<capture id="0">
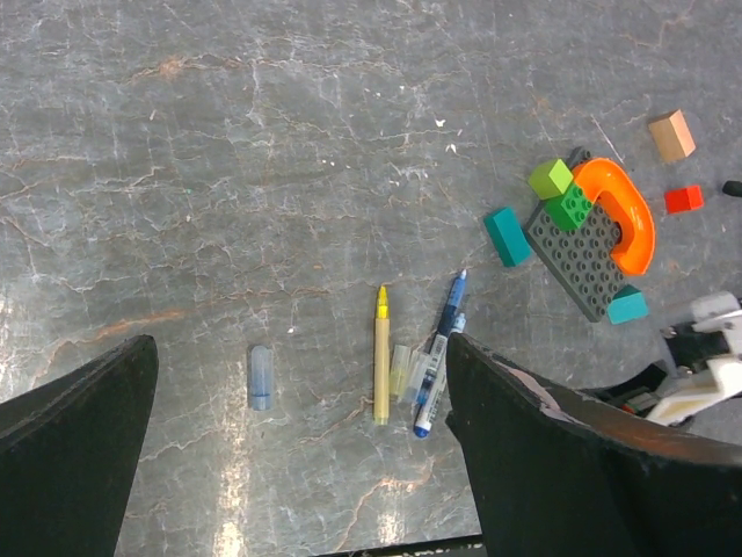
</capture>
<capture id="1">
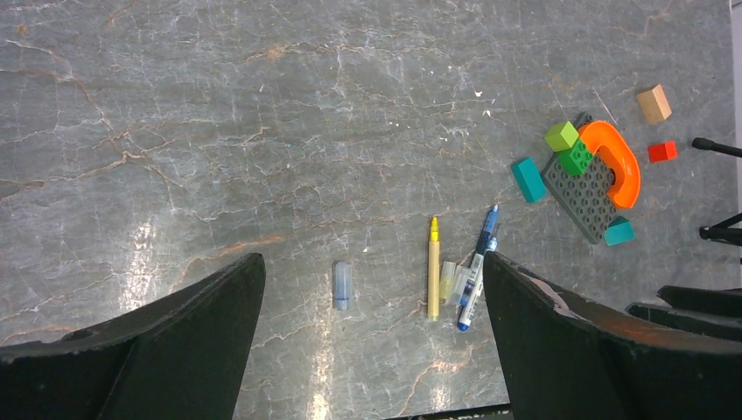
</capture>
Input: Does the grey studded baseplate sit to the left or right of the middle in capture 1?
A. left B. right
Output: B
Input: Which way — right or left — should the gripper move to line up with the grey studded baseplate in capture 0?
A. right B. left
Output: A
